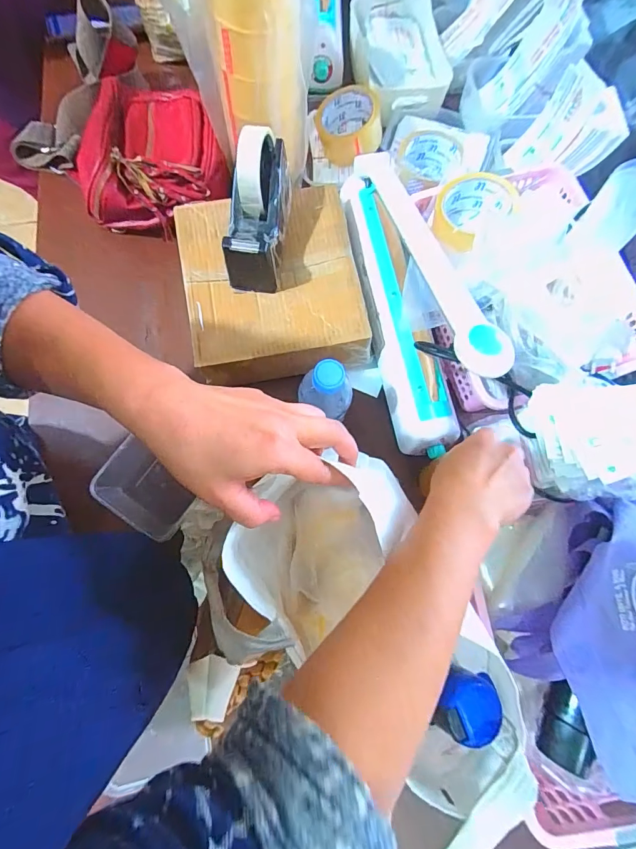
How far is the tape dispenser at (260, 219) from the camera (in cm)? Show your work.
Opposite edges: (267, 127), (243, 291)
Actual span ~ 19.5 cm
Span in pixels = sqrt((267 - 243)**2 + (291 - 127)**2) = 166 px
Focal length ~ 380 px
Depth = focal length * actual span / span in pixels = 380 * 19.5 / 166 = 44.6 cm
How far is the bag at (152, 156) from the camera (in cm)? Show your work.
Opposite edges: (121, 79), (122, 233)
Actual span ~ 22.2 cm
Span in pixels = sqrt((122 - 121)**2 + (233 - 79)**2) = 154 px
Depth = focal length * actual span / span in pixels = 380 * 22.2 / 154 = 54.8 cm
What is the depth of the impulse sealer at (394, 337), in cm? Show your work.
Opposite edges: (370, 154), (439, 453)
Actual span ~ 37.7 cm
Span in pixels = sqrt((439 - 370)**2 + (453 - 154)**2) = 307 px
Depth = focal length * actual span / span in pixels = 380 * 37.7 / 307 = 46.7 cm
